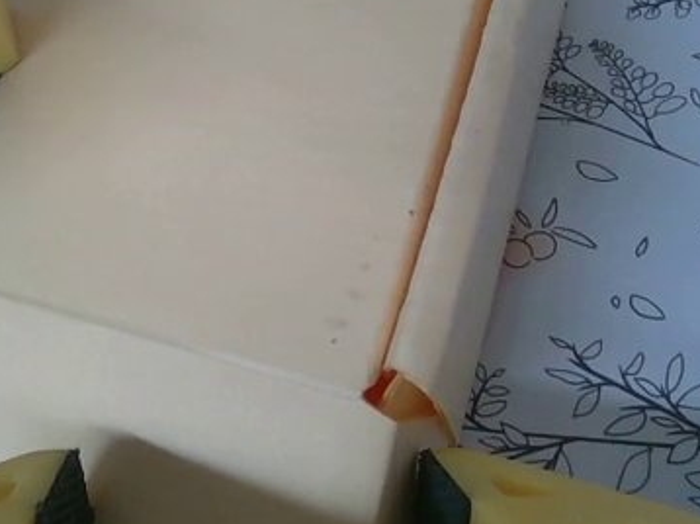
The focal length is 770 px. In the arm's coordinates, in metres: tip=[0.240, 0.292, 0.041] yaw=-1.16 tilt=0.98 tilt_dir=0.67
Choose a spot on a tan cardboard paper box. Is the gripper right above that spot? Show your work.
Tan cardboard paper box: pixel (151, 251)
Going straight down, the gripper lands at: (255, 487)
Gap right in the image ~ -0.010 m
Gap up in the image ~ 0.029 m
Image right, in the arm's axes = (cos(yaw), sin(yaw)) = (cos(-1.16), sin(-1.16)) = (0.399, -0.917)
Image up, in the arm's axes = (-sin(yaw), cos(yaw)) = (0.917, 0.399)
Move = gap right * image right + gap up * image up = -0.010 * (0.399, -0.917) + 0.029 * (0.917, 0.399) = (0.023, 0.021) m
Goal = tip + move = (0.240, 0.292) + (0.023, 0.021) = (0.263, 0.313) m
Length of the move = sqrt(0.023**2 + 0.021**2) = 0.031 m
Lined up (within 0.02 m)? 0.031 >= 0.02, so no
